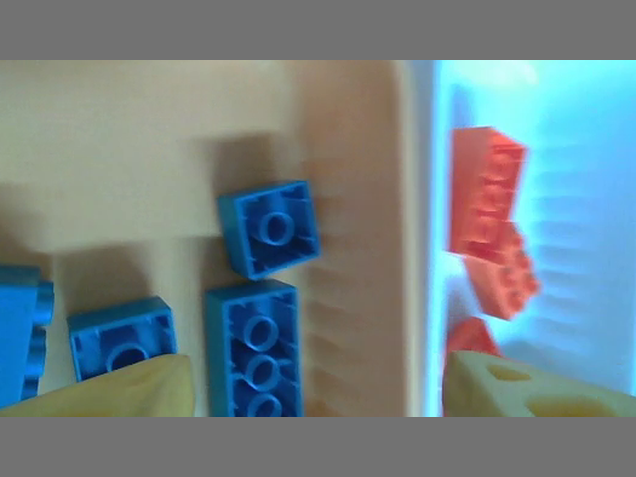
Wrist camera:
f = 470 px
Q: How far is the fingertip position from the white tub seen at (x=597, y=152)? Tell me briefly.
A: Something like 9.7 inches.
